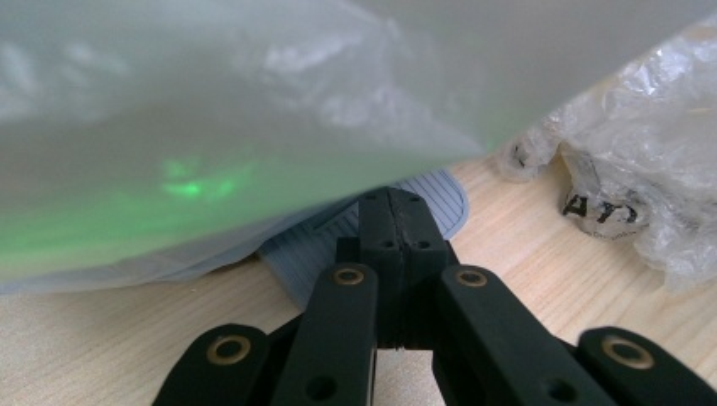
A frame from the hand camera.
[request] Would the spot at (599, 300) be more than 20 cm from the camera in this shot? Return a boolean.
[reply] False
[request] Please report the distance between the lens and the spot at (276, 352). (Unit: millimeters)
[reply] 61 mm
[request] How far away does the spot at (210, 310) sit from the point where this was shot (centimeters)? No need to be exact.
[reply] 11 cm
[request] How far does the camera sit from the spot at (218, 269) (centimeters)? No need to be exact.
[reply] 11 cm
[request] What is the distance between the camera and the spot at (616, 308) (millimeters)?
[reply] 126 mm
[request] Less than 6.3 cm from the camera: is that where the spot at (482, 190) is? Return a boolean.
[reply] False
